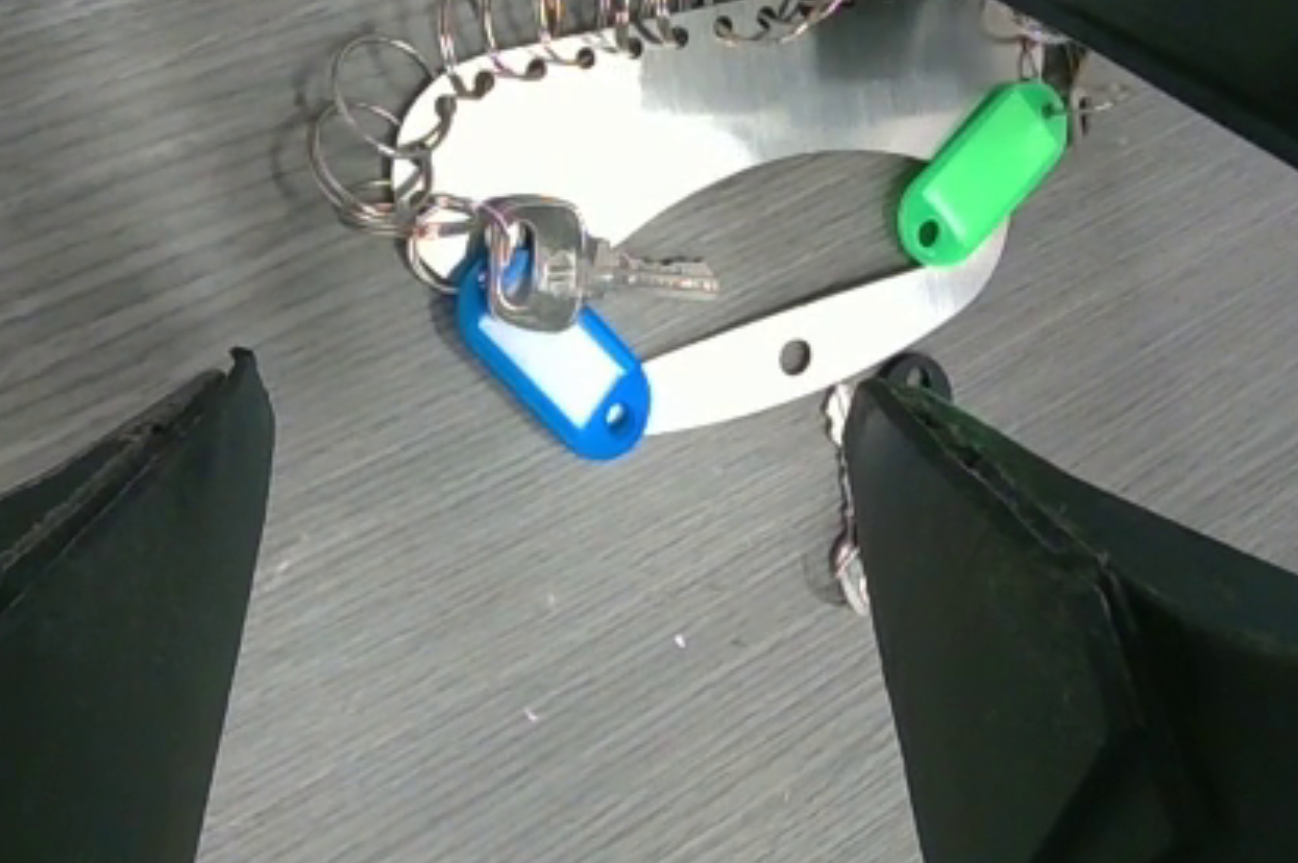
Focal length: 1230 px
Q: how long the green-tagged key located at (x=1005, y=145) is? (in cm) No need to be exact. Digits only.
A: 5
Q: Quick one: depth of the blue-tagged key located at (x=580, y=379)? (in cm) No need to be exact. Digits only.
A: 23
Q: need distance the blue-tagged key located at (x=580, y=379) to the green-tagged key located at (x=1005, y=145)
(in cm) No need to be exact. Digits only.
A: 11
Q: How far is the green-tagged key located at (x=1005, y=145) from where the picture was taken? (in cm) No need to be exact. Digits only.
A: 26
